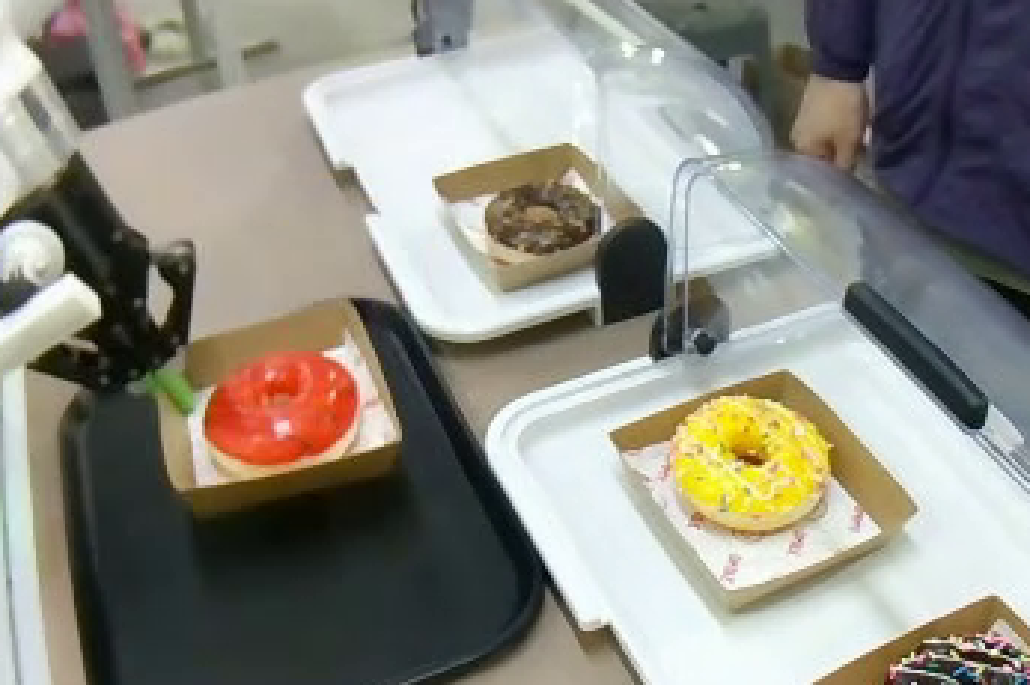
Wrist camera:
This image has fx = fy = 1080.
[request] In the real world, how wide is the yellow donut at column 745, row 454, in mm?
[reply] I'd put it at 90 millimeters.
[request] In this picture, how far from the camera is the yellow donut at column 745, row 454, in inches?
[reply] Its depth is about 25.2 inches.
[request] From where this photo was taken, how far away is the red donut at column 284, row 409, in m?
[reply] Looks like 0.601 meters.
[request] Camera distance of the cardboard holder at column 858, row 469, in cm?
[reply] The camera is 63.5 centimeters from the cardboard holder at column 858, row 469.
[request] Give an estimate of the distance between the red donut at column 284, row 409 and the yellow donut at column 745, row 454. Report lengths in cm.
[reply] It comes to 27.3 centimeters.
